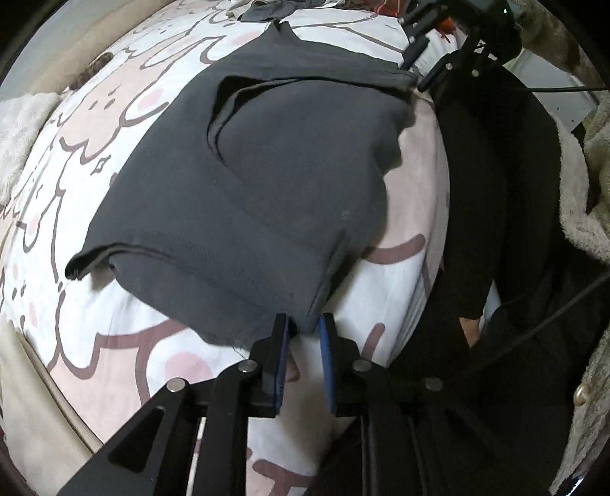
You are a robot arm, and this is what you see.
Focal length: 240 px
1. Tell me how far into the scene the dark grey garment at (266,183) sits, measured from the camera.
Somewhere near 0.147 meters.
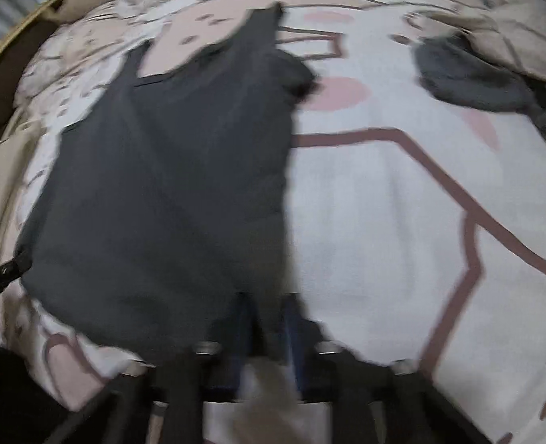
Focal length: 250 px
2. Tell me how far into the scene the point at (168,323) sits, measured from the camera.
Somewhere near 0.124 meters.
